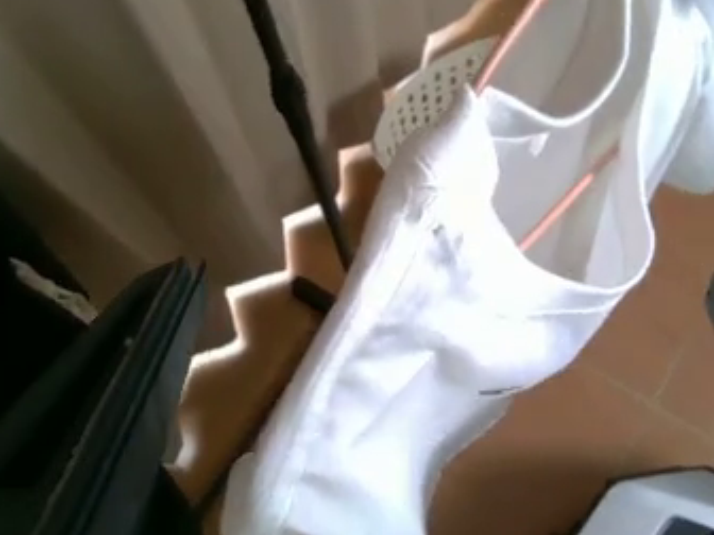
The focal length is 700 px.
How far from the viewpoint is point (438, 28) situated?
4.481 ft

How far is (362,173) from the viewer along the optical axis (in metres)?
1.466

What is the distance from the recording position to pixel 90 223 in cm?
89.5

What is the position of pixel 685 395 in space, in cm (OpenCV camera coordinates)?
(61.4, 24.0, 123.6)

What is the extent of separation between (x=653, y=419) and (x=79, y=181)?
1031 millimetres

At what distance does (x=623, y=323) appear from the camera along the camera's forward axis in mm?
1310

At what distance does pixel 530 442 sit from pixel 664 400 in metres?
0.263

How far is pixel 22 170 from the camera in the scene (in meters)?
0.760

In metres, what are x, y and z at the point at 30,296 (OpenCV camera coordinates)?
(-0.228, 0.021, 0.499)

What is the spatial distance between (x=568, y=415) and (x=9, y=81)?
1.034 m

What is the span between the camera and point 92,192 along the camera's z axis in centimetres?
87.7

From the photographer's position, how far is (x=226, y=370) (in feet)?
4.569

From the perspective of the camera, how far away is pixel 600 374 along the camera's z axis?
1.283m

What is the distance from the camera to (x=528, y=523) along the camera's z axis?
1.212 m

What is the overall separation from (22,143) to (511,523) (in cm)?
98.5

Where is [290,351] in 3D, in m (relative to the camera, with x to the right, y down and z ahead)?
(-0.131, 0.168, 1.381)
